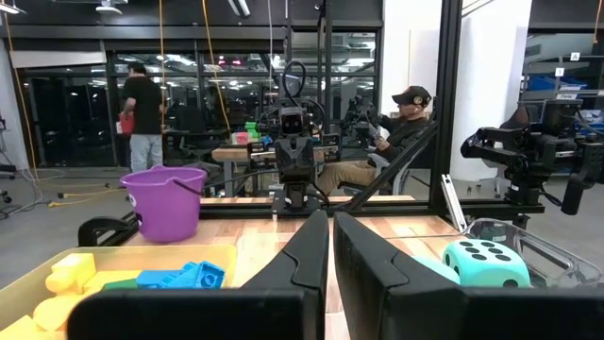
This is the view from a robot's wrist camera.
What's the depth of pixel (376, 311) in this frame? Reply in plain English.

The depth of pixel (376, 311) is 0.06 m.

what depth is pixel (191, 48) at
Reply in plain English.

In camera coordinates, pixel (191, 48) has a depth of 4.52 m.

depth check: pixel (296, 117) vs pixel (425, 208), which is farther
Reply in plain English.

Looking at pixel (296, 117) and pixel (425, 208), the one further back is pixel (425, 208).

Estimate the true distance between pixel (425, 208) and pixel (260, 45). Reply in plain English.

Measured point to point, pixel (425, 208) and pixel (260, 45) are 4.43 m apart.

